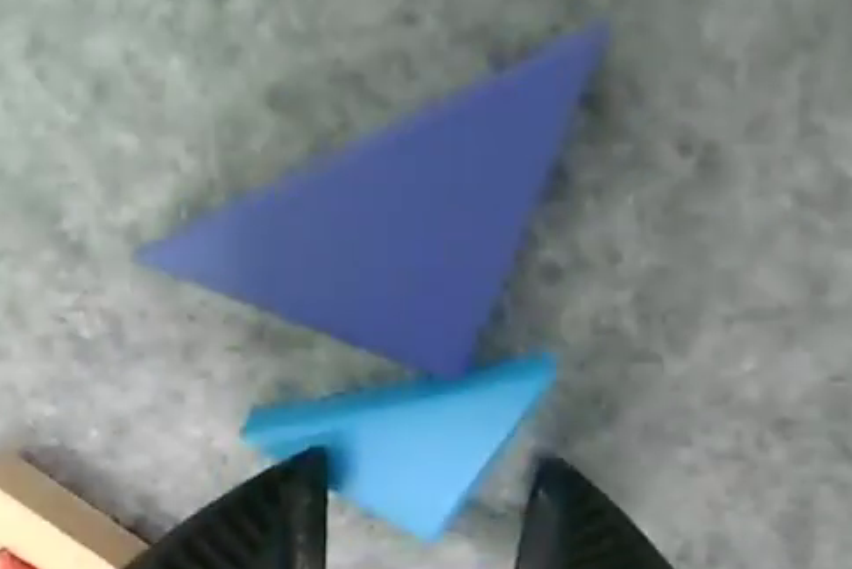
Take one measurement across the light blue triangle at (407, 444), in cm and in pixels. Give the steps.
Real span ≈ 2.5 cm
Endpoints: (396, 384), (425, 538)
Span in the image = sqrt((425 - 396)^2 + (538 - 384)^2) = 157 px
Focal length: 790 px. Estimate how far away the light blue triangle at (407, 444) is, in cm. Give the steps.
Depth = focal length * real span / span in the image = 790 * 2.5 / 157 = 12.6 cm
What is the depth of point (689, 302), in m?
0.112
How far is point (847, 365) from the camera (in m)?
0.113
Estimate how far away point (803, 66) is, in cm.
10.0
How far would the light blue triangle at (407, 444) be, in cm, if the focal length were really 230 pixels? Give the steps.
Depth = focal length * real span / span in the image = 230 * 2.5 / 157 = 3.7 cm
